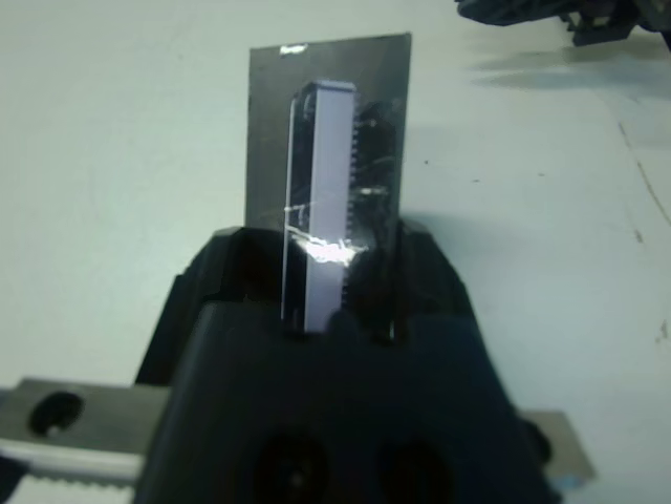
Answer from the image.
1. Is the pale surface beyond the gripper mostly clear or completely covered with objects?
Mostly clear.
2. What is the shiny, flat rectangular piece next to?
It is next to the black gripper at the bottom of the view.
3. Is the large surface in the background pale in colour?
Yes, it is pale.
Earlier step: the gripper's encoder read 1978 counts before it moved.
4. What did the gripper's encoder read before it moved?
The encoder read 1978 counts.
5. From this vantage point, how far off is the spot at (34, 357)? Roughly is fine. Reply in plain English.
Its depth is about 186 mm.
6. Compared with the spot at (453, 65), is the point at (337, 146) farther from the camera? (yes/no)
no
